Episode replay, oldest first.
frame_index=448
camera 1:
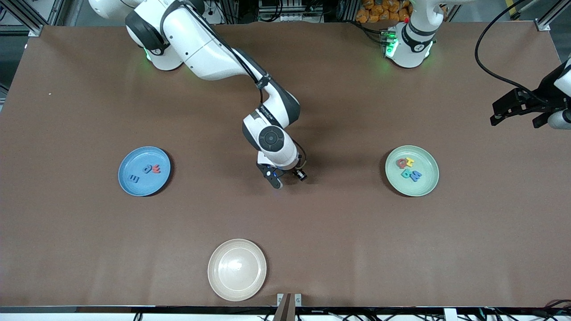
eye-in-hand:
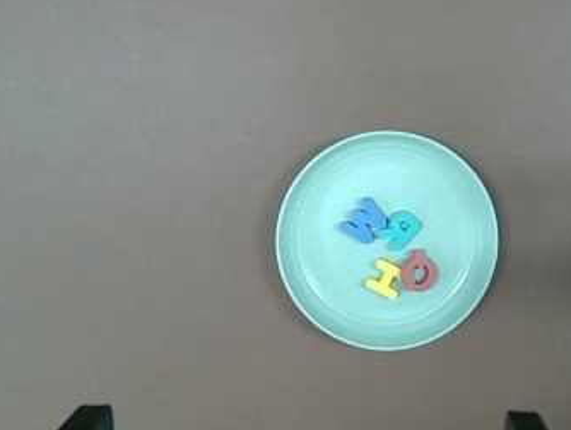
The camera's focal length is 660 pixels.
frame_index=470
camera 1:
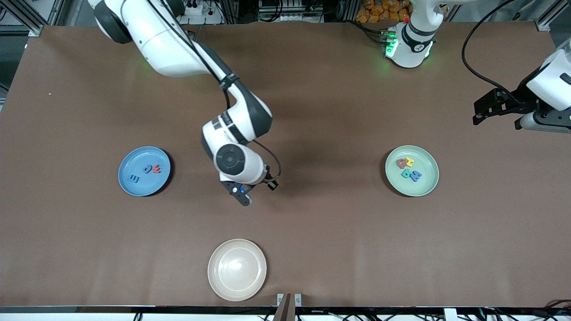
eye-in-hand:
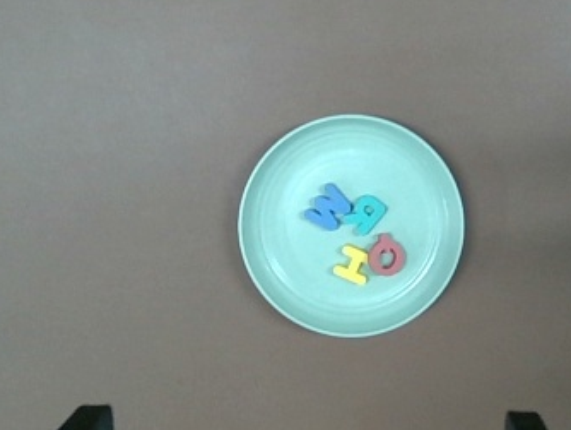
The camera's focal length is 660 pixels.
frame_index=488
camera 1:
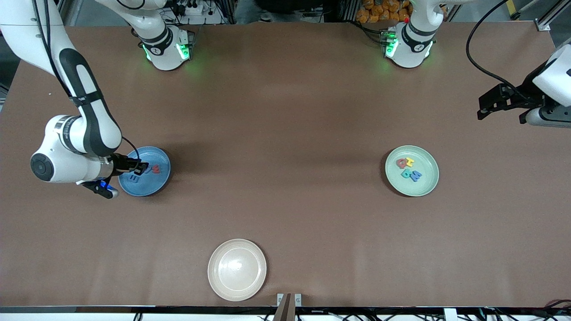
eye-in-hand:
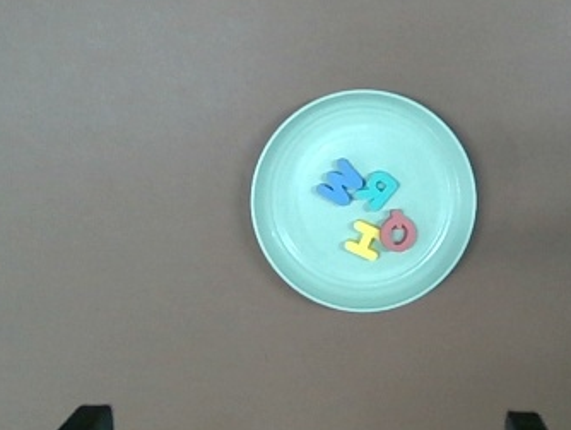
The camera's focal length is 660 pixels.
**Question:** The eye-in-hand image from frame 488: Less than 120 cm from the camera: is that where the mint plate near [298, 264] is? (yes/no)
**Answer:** yes

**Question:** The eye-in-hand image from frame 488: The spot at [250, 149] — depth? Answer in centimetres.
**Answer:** 61.2

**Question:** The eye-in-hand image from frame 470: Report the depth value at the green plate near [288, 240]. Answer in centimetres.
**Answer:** 61.4

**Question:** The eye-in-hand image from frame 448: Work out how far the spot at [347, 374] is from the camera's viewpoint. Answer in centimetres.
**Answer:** 63.7

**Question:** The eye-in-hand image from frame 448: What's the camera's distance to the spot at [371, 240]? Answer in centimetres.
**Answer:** 60.6

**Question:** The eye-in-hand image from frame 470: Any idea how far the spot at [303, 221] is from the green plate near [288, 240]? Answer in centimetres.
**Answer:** 2.3

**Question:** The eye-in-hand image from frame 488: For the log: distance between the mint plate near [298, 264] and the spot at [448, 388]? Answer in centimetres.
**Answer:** 19.2

